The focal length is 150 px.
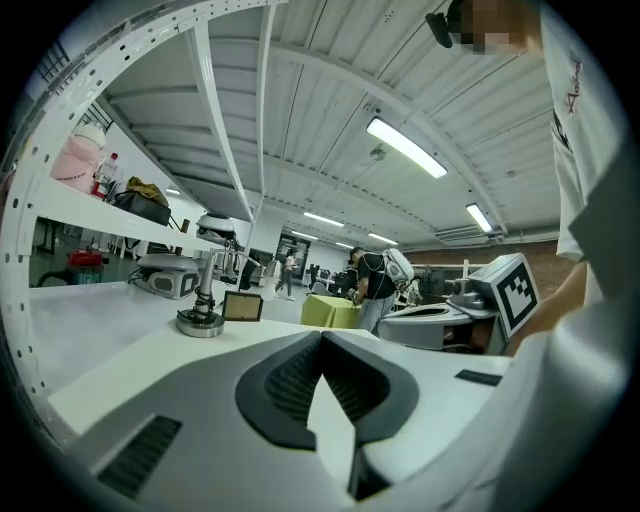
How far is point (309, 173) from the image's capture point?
2.657m

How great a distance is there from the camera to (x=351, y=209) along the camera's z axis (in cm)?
390.8

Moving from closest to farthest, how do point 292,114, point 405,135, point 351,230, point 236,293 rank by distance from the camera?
point 236,293 → point 405,135 → point 292,114 → point 351,230

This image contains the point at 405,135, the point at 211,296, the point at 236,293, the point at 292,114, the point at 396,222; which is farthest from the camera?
the point at 396,222

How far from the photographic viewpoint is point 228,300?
0.477m

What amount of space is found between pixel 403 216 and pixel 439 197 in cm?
102.1

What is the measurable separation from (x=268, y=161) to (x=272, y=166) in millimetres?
118

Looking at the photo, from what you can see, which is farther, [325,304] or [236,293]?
[325,304]

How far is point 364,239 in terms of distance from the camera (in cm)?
472.7

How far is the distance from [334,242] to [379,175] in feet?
7.852

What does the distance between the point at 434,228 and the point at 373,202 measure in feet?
7.552

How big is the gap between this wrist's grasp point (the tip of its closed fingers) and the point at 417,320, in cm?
9.7

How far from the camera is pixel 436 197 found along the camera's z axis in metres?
2.477

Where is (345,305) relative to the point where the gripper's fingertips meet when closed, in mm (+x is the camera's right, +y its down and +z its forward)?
(319, 581, 1655)

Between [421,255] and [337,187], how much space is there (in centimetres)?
370.1

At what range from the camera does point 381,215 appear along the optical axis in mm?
3807

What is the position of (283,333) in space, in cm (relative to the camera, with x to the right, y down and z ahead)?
(-12.8, 29.2, 50.4)

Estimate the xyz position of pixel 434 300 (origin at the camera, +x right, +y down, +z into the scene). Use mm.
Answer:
(3109, 1265, 3374)

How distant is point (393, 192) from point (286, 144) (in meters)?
2.240

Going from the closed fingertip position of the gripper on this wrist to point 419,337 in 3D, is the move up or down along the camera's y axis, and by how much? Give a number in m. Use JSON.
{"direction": "down", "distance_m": 0.033}

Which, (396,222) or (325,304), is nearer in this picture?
(325,304)

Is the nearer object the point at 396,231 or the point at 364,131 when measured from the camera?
the point at 364,131

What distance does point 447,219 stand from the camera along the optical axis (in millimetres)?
3063

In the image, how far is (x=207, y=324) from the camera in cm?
35.2

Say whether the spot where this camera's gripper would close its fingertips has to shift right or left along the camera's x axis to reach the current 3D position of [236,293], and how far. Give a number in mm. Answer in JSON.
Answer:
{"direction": "left", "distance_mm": 305}

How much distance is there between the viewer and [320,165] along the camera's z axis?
254.7 centimetres

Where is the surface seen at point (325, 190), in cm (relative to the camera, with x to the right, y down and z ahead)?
(15.9, -146.1, 333.4)
